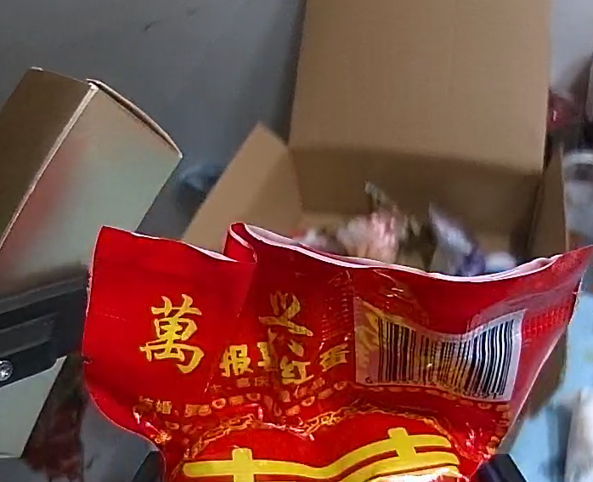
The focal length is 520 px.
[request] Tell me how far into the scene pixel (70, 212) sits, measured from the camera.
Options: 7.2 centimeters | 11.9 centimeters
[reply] 11.9 centimeters
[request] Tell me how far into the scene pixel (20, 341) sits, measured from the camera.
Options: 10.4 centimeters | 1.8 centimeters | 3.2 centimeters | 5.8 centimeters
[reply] 10.4 centimeters
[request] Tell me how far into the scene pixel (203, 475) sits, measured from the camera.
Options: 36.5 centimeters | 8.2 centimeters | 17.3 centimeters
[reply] 8.2 centimeters
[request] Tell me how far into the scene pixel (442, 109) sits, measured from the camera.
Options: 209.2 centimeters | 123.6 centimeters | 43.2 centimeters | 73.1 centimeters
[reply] 43.2 centimeters
